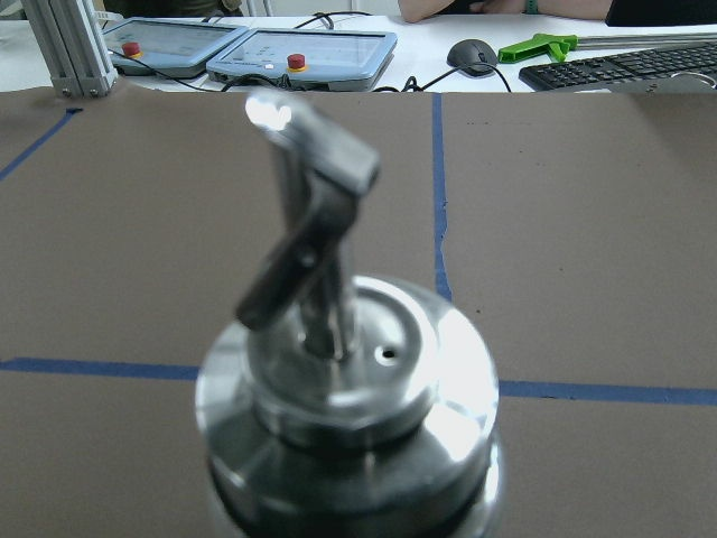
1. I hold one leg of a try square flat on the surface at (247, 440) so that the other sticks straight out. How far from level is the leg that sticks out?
69°
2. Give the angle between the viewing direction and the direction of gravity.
49°
